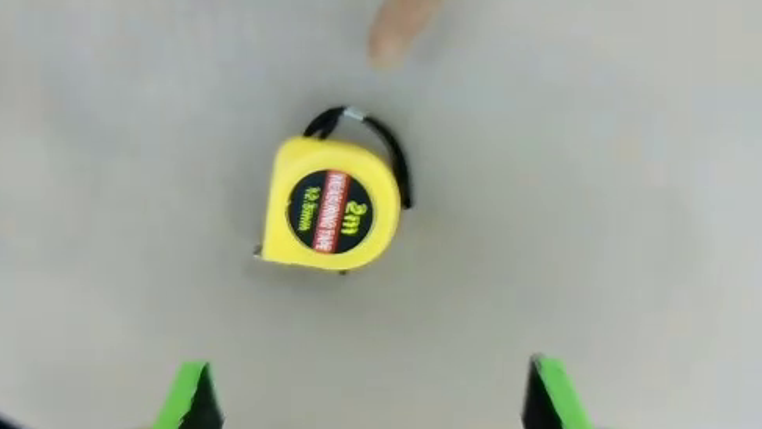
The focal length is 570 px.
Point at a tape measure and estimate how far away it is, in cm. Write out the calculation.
Position in the image: (340, 198)
Edges: (326, 270), (357, 110)
Size in the image = sqrt((357 - 326)^2 + (270 - 110)^2) = 163 px
Physical size: about 7.3 cm
Depth = focal length * physical size / size in the image = 570 * 7.3 / 163 = 25.5 cm
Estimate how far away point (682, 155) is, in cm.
26.8
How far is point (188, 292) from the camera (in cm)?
28.1
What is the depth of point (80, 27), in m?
0.247
